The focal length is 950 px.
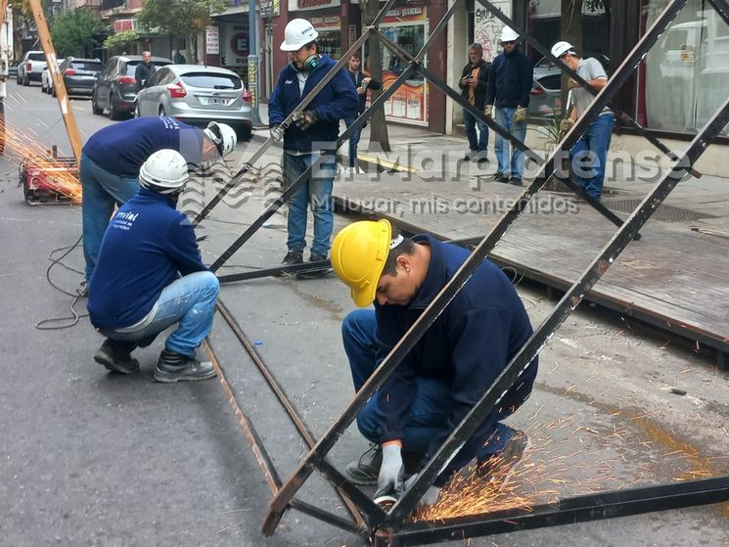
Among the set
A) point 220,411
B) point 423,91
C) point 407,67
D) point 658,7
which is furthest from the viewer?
point 423,91

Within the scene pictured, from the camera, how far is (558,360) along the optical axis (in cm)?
550

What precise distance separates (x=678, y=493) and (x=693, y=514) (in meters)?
0.10

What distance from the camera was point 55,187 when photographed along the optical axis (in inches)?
408

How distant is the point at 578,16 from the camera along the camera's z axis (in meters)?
9.95

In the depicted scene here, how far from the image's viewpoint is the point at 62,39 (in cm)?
4772

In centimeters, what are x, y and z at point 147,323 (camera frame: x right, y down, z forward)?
(-108, 24, 493)

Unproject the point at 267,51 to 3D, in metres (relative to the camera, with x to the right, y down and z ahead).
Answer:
(-2.91, -6.72, 28.49)

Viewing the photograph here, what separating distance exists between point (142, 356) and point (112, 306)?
81 centimetres

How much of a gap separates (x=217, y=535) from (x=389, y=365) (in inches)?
35.0

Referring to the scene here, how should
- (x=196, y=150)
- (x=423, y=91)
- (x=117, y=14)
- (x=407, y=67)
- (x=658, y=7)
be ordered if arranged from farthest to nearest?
(x=117, y=14) > (x=423, y=91) > (x=658, y=7) > (x=407, y=67) > (x=196, y=150)

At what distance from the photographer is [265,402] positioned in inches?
189

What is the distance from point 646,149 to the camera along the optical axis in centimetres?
1354

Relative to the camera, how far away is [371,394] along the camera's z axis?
3.24 metres

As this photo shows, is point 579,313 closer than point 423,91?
Yes

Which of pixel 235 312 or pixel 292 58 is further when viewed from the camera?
pixel 292 58

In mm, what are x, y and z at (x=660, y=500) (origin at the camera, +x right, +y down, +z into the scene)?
(1108, 844, 3584)

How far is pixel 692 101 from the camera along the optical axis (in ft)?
41.7

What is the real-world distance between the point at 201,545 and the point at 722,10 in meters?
2.88

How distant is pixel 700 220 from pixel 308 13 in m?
16.7

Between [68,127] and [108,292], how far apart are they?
4.03 metres

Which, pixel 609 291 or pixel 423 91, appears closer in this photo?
pixel 609 291

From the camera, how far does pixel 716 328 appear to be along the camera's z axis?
5378 mm
